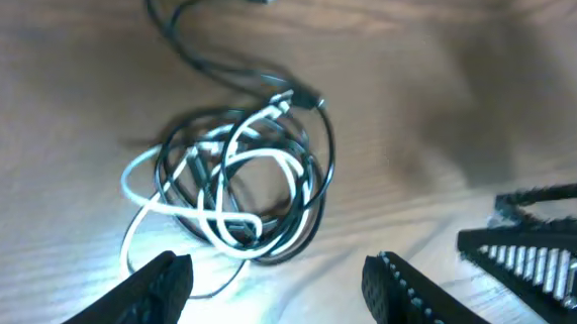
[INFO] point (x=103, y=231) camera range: 21 cm
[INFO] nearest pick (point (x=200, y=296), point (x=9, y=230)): Point (x=9, y=230)
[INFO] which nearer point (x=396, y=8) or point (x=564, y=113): Point (x=396, y=8)
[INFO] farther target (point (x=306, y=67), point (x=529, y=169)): Point (x=529, y=169)
